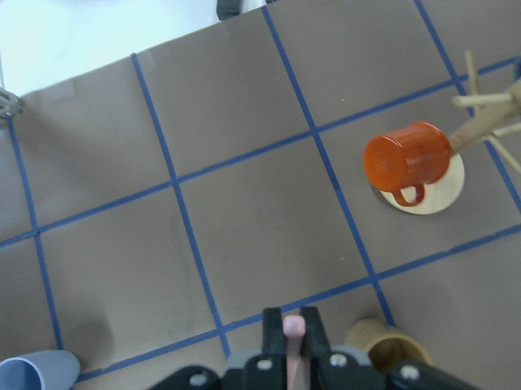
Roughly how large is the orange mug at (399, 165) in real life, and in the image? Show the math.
Physical size ≈ 9.5 cm
Edges: (379, 189), (433, 125)
Size in pixels = √((433 − 379)² + (189 − 125)²) = 84 px
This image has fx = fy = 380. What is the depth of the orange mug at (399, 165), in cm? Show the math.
Depth = focal length × physical size / size in pixels = 380 × 9.5 / 84 = 43.0 cm
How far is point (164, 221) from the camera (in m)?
0.599
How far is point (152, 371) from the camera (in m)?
0.561
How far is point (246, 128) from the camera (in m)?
0.613
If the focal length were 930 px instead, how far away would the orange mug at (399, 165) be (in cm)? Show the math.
Depth = focal length × physical size / size in pixels = 930 × 9.5 / 84 = 105.2 cm
